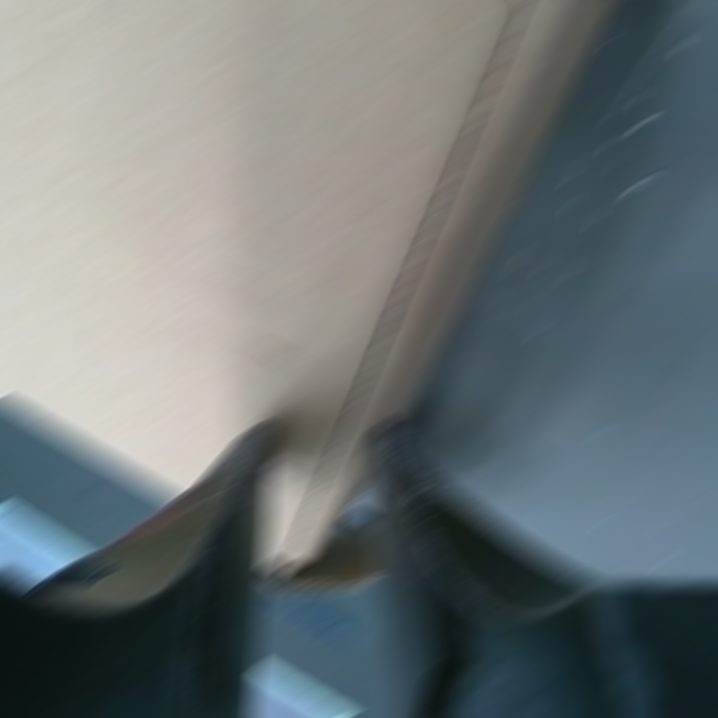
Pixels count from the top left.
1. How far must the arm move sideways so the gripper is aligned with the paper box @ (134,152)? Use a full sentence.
Lining my fingers up with the paper box @ (134,152) takes a sideways move of 4.2 cm left.
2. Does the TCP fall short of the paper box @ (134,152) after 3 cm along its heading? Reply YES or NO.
YES
